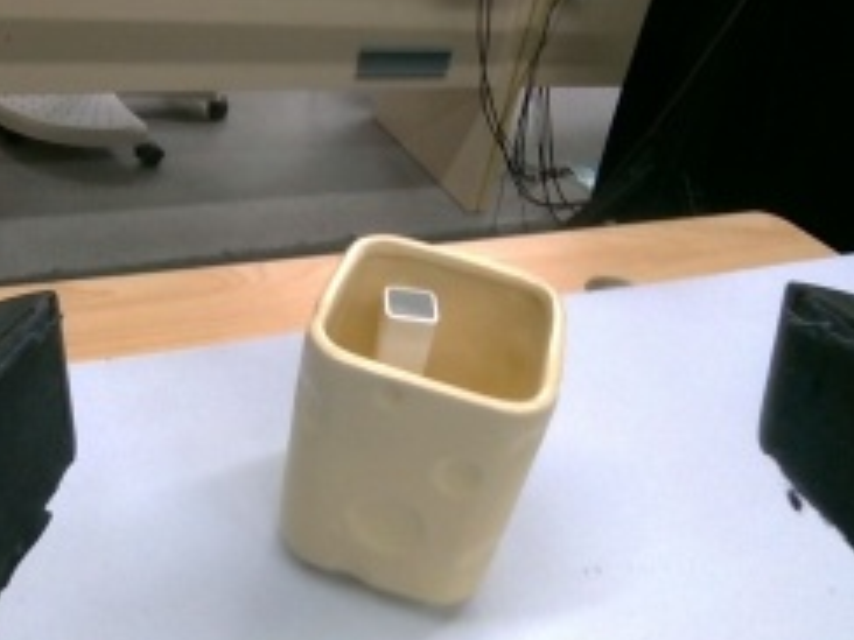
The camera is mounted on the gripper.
From the cup near x=421, y=421, in which camera directions and by how much does the tube near x=404, y=326 lie? Left/right, up/down, forward/back please. [cm] -> Left: 0.1 centimeters; up: 2.5 centimeters; forward: 5.0 centimeters
Check this for me: is the cup narrower than 4 centimeters? True or false? -> False
